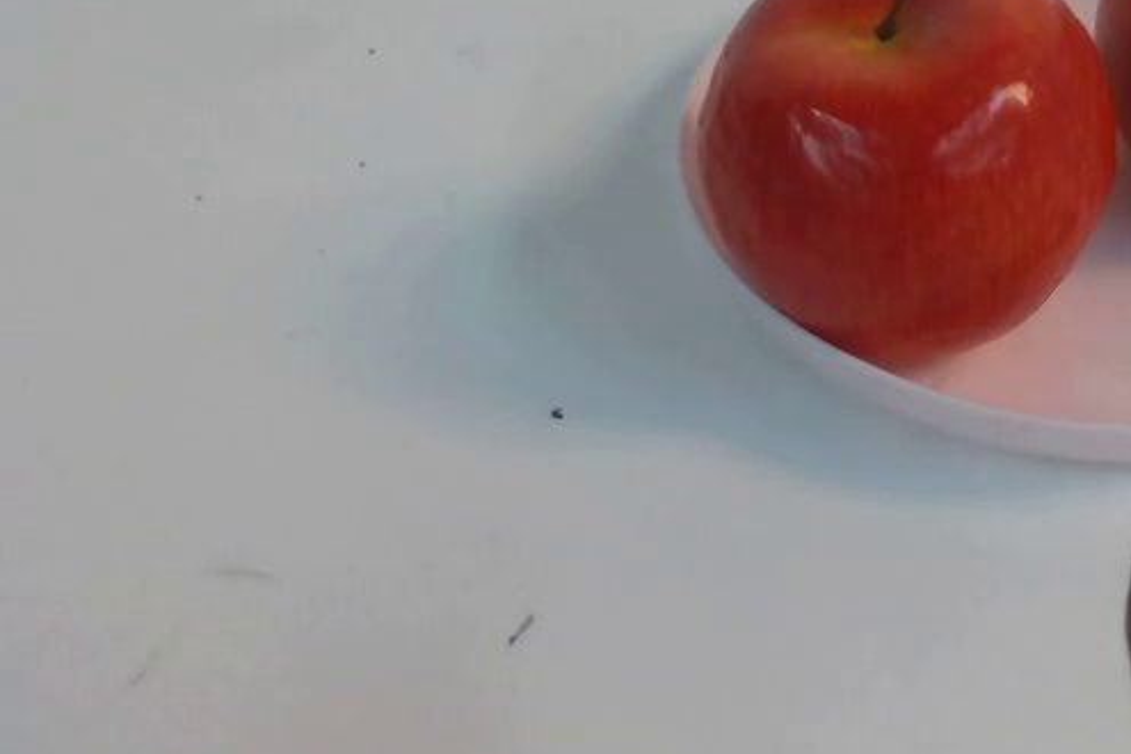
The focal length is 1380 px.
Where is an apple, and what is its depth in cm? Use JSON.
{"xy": [905, 140], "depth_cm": 23.7}
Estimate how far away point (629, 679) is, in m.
0.243
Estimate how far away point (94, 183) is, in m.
0.358
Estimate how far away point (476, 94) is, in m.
0.375
